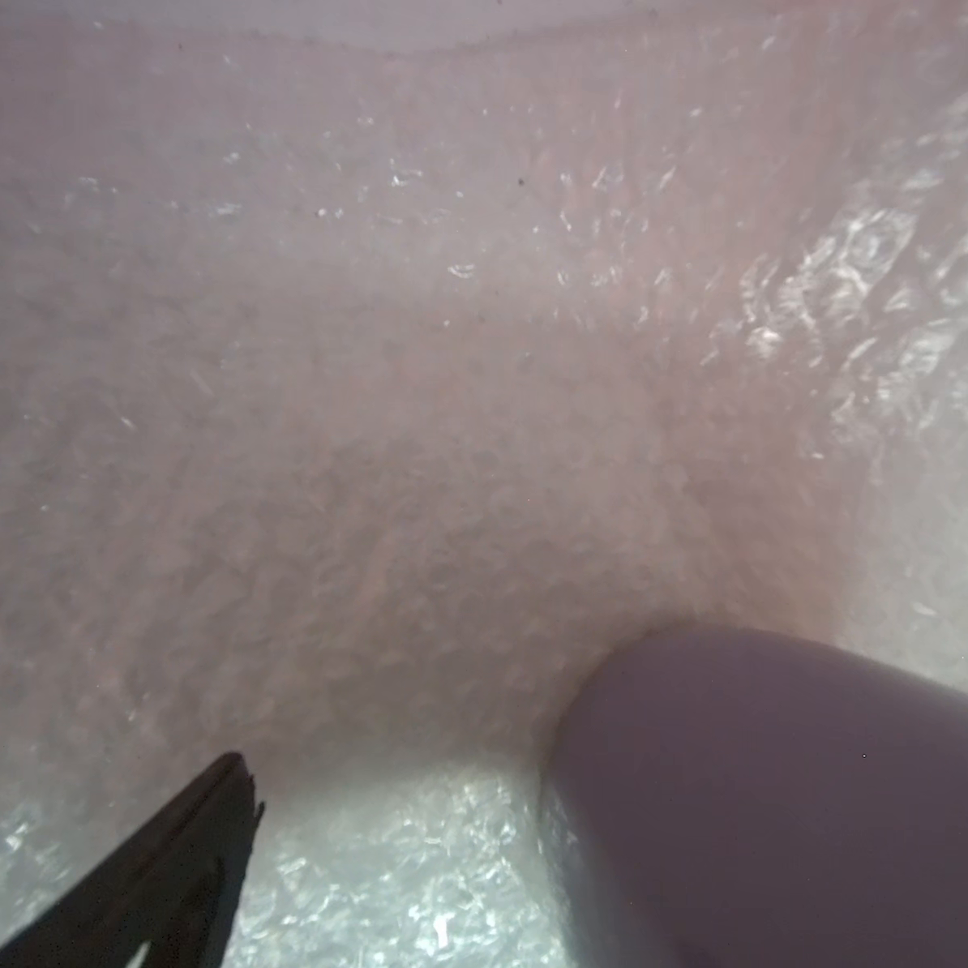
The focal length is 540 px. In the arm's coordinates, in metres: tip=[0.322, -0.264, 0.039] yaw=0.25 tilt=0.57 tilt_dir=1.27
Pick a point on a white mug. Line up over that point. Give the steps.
White mug: pixel (863, 801)
Going straight down, the gripper lands at: (471, 728)
Gap right in the image ≈ 0.041 m
Gap up in the image ≈ 0.008 m (measured parallel to the ground, though from here the point appears below the landing spot)
Image right, in the arm's axes = (cos(yaw), sin(yaw)) = (cos(0.25), sin(0.25)) = (0.969, 0.247)
Image up, in the arm's axes = (-sin(yaw), cos(yaw)) = (-0.247, 0.969)
Move = gap right × image right + gap up × image up = 0.041 × (0.969, 0.247) + 0.008 × (-0.247, 0.969) = (0.038, 0.018) m
Goal = tip + move = (0.322, -0.264) + (0.038, 0.018) = (0.360, -0.246) m
Distance to move = √(0.038² + 0.018²) = 0.042 m
Already lined up (within 0.02 m)? 0.042 ≥ 0.02, so no
